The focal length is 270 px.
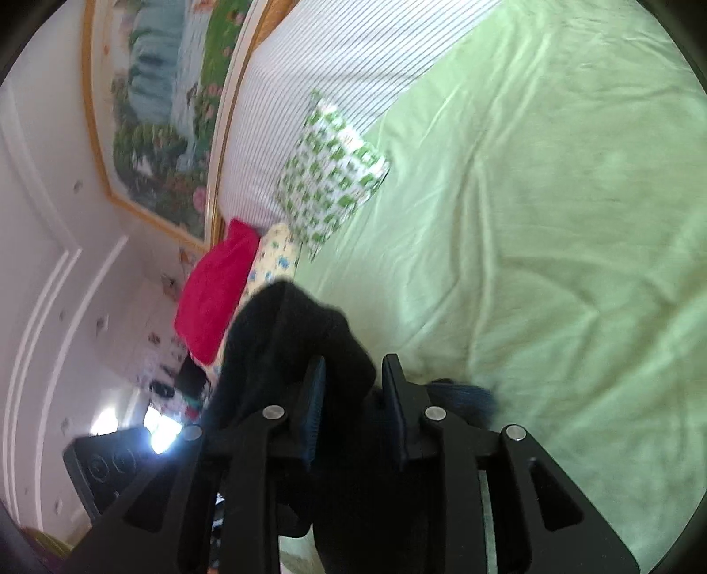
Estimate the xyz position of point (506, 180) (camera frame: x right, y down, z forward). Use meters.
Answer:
(0.117, -0.084, 0.170)

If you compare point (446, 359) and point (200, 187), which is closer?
point (446, 359)

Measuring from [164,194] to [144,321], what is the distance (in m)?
2.018

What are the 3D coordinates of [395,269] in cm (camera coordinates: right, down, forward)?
(4.9, -2.5, 30.0)

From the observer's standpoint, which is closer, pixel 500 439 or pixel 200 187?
pixel 500 439

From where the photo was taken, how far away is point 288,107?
0.464m

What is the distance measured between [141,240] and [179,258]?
49.9 centimetres

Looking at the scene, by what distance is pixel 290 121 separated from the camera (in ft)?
1.623

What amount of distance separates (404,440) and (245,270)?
2.572 ft

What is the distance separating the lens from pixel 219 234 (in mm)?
1319

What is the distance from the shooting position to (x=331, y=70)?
381mm

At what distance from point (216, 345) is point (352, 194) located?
0.541 meters

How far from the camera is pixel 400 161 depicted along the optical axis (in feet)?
1.327

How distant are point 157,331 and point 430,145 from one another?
3.238 metres

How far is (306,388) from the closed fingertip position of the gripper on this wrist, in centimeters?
4.3

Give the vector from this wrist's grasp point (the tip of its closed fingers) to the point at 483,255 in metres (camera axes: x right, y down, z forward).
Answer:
(0.090, -0.062, 0.042)

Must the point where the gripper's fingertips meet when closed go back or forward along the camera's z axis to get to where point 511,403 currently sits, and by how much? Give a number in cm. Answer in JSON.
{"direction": "back", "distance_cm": 3.4}

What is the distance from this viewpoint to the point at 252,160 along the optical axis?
2.002ft

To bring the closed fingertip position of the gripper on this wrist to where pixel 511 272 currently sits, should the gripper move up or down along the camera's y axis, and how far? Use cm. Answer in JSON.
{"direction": "up", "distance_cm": 4.8}

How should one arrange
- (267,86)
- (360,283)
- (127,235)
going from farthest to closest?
(127,235), (267,86), (360,283)

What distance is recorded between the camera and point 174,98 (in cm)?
65.7

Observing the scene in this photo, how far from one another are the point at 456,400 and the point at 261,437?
77 mm

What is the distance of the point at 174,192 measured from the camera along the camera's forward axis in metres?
1.144

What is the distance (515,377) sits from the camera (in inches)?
3.95

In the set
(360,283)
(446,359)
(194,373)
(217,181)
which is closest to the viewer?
(446,359)

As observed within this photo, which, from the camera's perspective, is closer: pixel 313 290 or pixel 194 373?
pixel 313 290

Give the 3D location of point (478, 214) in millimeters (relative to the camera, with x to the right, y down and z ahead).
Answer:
(102, -62, 195)
